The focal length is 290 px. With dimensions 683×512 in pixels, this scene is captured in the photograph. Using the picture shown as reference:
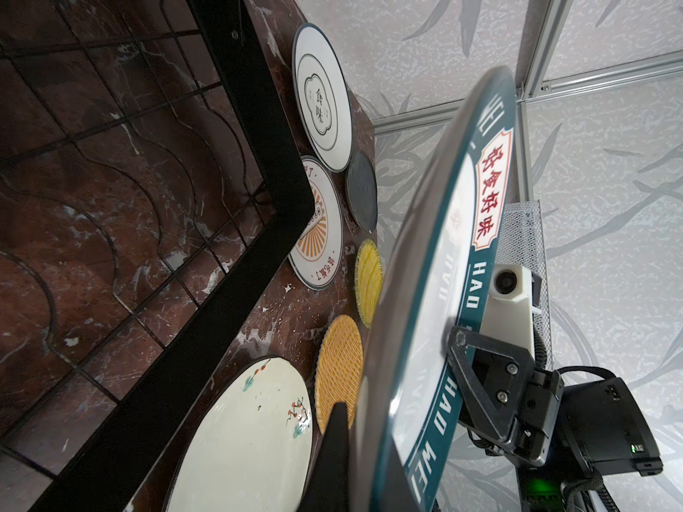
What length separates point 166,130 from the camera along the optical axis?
239mm

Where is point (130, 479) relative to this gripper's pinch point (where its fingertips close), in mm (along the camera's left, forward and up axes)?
(105, 47, -48)

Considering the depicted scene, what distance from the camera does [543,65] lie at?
0.552 metres

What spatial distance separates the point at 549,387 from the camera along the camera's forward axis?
0.200 m

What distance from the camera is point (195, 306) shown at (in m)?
0.257

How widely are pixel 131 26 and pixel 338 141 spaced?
0.341 m

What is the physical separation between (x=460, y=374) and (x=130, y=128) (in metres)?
0.280

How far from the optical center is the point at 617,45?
537 mm

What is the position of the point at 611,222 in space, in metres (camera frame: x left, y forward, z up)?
(-0.606, 0.599, 0.070)

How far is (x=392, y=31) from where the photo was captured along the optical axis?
52.7 cm

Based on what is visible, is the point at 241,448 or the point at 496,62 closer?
the point at 241,448

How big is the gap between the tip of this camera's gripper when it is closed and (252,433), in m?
0.257

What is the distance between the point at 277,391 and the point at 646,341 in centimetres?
75.7

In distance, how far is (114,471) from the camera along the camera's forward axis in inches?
5.82

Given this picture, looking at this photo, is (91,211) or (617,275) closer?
(91,211)

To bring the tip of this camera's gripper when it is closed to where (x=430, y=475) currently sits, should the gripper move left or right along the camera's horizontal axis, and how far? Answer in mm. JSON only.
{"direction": "right", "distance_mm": 45}

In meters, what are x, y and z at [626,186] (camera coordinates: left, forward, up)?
(-0.634, 0.591, 0.145)

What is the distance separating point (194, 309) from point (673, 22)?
35.14 inches

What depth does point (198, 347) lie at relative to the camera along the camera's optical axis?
199 millimetres

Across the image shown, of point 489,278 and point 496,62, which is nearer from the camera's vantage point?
point 489,278

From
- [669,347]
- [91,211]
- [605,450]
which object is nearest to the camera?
[91,211]

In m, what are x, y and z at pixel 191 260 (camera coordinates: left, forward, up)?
(0.123, 0.248, -0.003)

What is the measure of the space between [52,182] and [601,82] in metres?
0.923

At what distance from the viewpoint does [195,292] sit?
257 millimetres

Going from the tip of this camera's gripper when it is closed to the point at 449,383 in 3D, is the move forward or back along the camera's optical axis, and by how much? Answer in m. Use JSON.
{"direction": "forward", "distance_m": 0.096}

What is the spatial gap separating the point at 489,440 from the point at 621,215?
0.683 metres

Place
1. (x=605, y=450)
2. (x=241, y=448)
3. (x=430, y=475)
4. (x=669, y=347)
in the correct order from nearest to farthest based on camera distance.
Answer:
(x=430, y=475) → (x=605, y=450) → (x=241, y=448) → (x=669, y=347)
